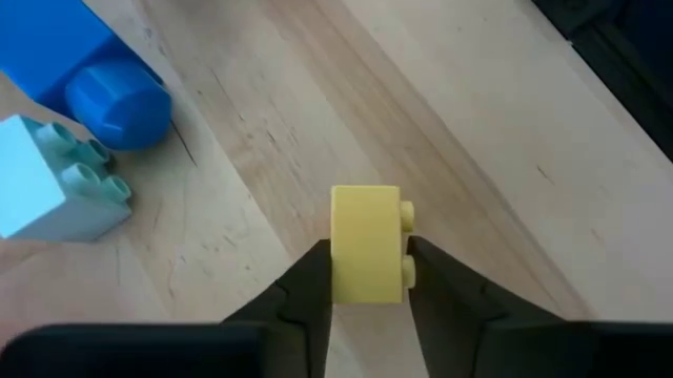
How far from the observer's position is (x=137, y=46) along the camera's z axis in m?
0.14

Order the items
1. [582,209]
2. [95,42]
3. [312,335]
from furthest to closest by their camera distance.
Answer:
[582,209] → [95,42] → [312,335]

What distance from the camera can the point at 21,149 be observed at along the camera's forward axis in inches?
3.74

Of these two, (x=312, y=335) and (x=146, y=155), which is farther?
(x=146, y=155)

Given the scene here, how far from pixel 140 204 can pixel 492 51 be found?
14.9cm

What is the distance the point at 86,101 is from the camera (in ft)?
0.33

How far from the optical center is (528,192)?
0.13m

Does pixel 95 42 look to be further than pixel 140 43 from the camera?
No

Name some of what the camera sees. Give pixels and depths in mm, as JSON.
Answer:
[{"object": "blue plastic brick", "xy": [78, 72], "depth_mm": 102}, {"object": "pale teal plastic brick", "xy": [52, 189], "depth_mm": 93}, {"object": "small yellow plastic brick", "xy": [367, 244], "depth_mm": 92}]

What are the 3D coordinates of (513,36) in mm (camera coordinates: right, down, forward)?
(71, -64, 138)

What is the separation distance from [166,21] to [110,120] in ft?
0.19

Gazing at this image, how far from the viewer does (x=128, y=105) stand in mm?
104

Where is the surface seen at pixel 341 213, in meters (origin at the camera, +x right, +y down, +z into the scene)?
(0.001, 0.006, 0.093)

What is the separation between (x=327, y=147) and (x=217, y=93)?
48 mm

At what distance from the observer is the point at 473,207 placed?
125mm

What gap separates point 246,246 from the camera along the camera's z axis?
121 millimetres

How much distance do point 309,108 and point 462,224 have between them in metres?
0.07

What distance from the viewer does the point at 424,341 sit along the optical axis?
0.09 metres
